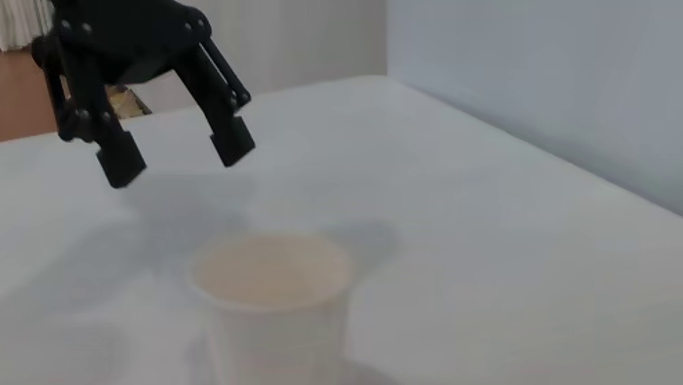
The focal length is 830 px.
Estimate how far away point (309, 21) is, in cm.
134.3
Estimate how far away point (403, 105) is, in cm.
80.4
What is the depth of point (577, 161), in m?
0.651
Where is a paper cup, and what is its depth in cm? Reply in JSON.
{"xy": [275, 292], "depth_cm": 39.7}
